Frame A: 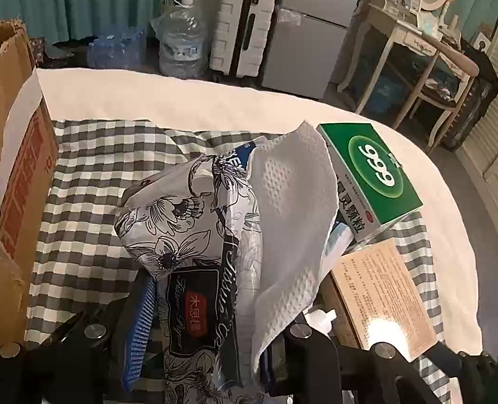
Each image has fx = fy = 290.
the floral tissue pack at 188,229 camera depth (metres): 0.10
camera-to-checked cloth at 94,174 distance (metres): 0.24
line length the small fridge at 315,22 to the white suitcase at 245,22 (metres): 0.36
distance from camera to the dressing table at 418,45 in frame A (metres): 1.21
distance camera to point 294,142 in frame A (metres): 0.11
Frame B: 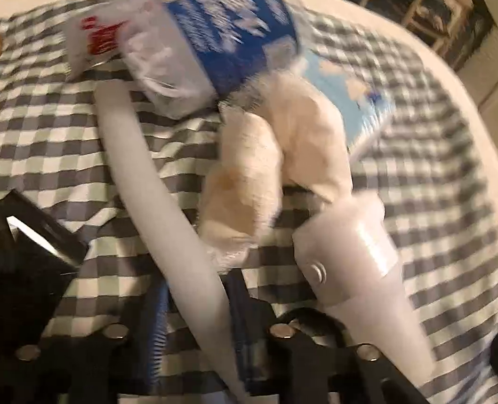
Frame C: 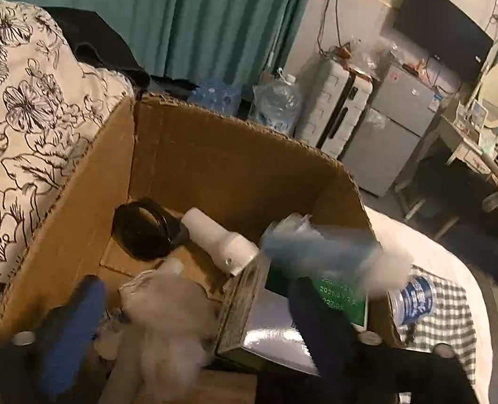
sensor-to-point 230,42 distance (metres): 1.77
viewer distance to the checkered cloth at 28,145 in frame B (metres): 0.12
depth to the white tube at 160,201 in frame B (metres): 0.12
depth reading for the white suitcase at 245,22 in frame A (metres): 1.24
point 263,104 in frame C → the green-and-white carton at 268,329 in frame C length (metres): 1.59
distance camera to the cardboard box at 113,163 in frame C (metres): 0.22
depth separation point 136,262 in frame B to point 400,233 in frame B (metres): 0.04
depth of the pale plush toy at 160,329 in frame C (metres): 0.17
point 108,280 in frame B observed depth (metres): 0.11
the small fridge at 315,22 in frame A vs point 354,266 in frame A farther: small fridge at 315,22 in frame A
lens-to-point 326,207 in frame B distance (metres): 0.12
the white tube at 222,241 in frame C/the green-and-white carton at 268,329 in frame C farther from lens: white tube
